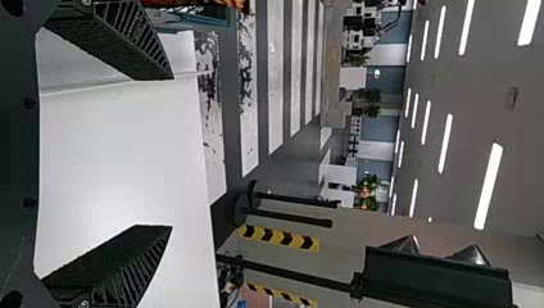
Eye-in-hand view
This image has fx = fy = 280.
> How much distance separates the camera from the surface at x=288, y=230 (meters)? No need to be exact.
Around 2.7 m
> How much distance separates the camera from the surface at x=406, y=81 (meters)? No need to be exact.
Around 13.4 m
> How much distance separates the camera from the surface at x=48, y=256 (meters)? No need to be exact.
Around 0.4 m
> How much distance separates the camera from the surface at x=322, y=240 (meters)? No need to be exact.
Around 2.6 m
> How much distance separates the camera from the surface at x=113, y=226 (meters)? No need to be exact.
Around 0.4 m
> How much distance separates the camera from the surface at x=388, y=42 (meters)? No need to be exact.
Around 13.7 m
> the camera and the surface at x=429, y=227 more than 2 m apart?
Yes
